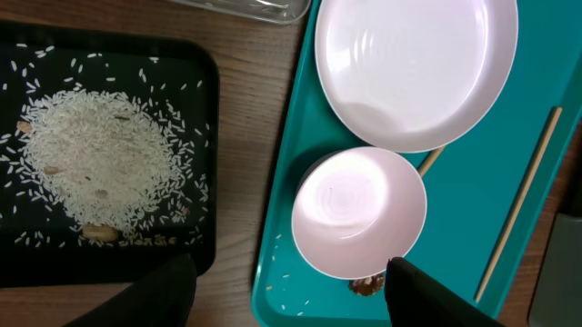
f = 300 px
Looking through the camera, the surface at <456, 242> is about 33.3cm away.
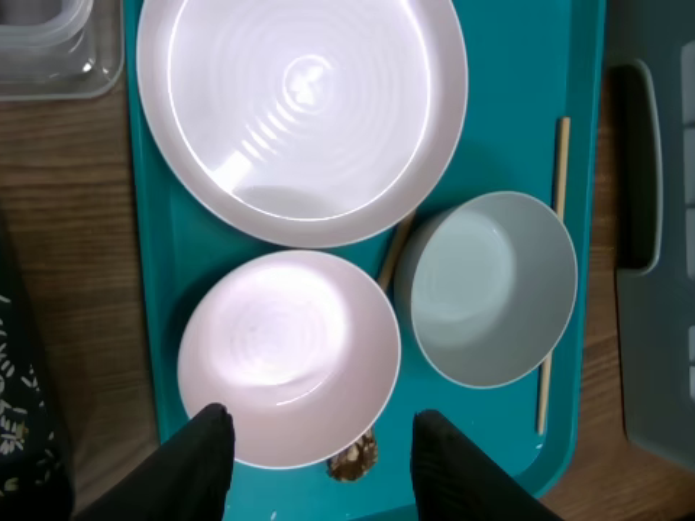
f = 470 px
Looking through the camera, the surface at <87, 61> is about 22.9cm away.
